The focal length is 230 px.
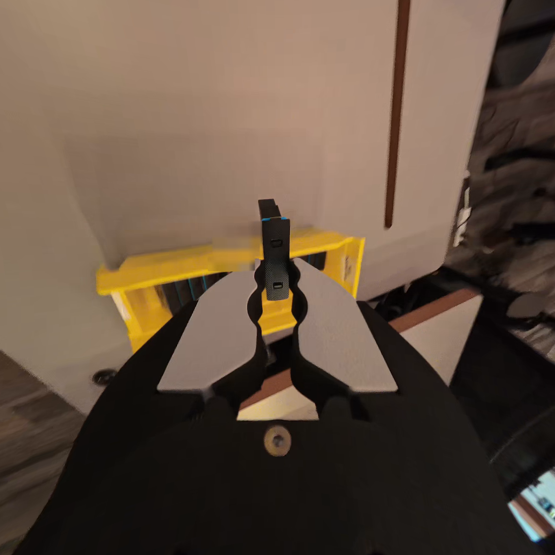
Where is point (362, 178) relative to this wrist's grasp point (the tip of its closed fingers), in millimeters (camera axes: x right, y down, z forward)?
(130, -144, 215)

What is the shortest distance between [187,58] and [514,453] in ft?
3.472

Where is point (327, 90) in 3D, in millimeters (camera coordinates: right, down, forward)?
(61, -230, 285)

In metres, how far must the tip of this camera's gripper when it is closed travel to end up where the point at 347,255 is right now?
0.190

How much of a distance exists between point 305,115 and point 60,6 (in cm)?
23.4

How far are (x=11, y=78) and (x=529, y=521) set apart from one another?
5.645m

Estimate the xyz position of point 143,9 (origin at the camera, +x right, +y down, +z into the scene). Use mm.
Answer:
(-117, -235, 204)

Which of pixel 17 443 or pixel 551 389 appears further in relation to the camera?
pixel 17 443

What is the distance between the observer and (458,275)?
92.9cm

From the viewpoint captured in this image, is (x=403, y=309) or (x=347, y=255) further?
(x=403, y=309)

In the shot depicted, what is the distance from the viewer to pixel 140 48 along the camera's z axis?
0.214 m

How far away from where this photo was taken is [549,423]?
1.830 ft

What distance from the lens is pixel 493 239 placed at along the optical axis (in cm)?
165.3

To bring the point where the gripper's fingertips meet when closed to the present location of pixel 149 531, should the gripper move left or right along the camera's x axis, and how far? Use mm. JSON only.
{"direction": "left", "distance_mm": 21}

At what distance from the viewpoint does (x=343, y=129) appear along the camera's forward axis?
0.314m

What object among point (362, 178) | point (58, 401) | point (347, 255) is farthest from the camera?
point (58, 401)

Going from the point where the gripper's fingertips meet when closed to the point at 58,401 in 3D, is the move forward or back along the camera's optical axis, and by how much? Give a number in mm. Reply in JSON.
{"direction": "forward", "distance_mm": 968}

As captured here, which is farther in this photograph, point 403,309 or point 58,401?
point 58,401

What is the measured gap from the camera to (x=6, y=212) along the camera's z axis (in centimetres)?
23.3

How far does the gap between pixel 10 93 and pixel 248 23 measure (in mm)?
224

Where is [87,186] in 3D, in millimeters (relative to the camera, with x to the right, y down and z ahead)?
(-201, -96, 246)

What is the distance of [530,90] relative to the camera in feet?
4.036

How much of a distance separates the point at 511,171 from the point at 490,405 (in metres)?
1.585

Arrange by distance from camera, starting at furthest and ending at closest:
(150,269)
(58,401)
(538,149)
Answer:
(538,149) → (58,401) → (150,269)

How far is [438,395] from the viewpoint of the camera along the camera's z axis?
0.062 meters

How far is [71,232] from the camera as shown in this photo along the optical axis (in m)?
0.259

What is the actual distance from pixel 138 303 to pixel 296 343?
11.34 inches
